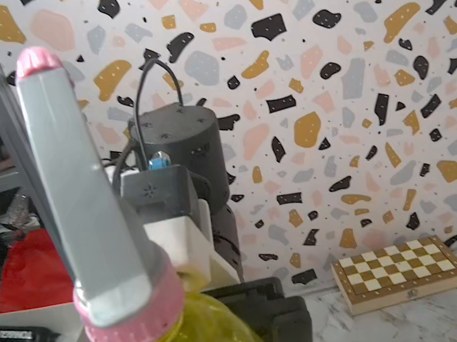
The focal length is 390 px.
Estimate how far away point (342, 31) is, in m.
0.66
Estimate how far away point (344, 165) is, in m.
0.77
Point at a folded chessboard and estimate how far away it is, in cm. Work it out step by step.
Position in the image: (401, 271)
Opposite edges: (394, 245), (409, 300)
Apparent span = √((409 − 394)² + (300 − 245)²) = 57 px
Real span ≈ 11.8 cm
Depth = focal length × real span / apparent span = 390 × 11.8 / 57 = 80.7 cm
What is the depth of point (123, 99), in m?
0.65
